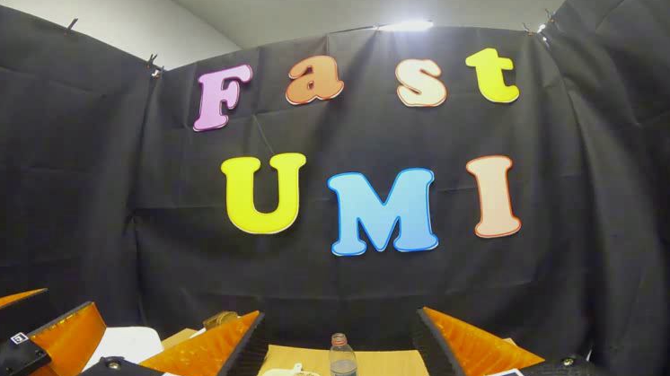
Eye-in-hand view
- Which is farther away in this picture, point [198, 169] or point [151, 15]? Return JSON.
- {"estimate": "point [151, 15]"}
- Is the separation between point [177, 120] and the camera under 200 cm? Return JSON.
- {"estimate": true}
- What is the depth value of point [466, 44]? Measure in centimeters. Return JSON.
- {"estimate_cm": 102.0}
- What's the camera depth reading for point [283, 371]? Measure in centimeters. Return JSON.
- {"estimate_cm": 62.6}
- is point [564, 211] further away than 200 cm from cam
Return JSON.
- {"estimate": false}
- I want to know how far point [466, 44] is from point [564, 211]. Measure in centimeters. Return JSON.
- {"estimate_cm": 87.0}
